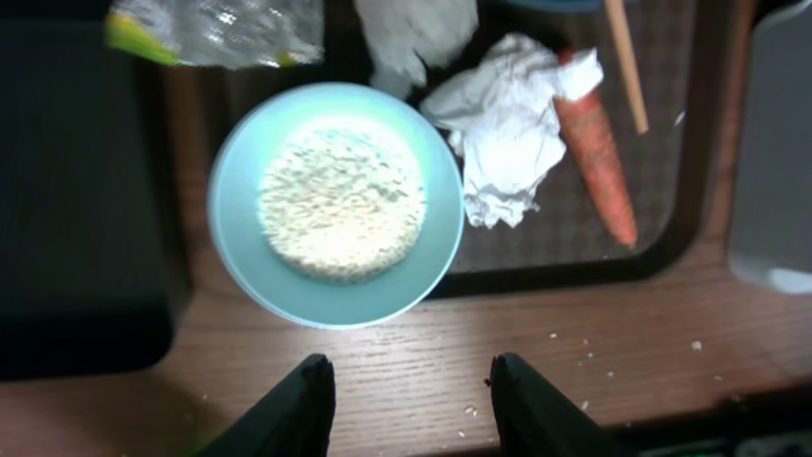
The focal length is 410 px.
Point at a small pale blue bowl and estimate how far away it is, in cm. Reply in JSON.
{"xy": [322, 305], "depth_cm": 21.8}
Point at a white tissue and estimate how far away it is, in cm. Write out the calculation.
Location: (491, 103)
Edge pixels: (437, 90), (562, 152)
Apparent size = √((562 - 437)² + (152 - 90)²) = 140 px
Physical size ≈ 7.4 cm
Distance from the camera = focal length · physical size / apparent size = 410 · 7.4 / 140 = 21.7 cm
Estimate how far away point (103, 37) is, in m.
0.207
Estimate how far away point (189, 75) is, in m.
0.216
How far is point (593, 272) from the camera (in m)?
0.269
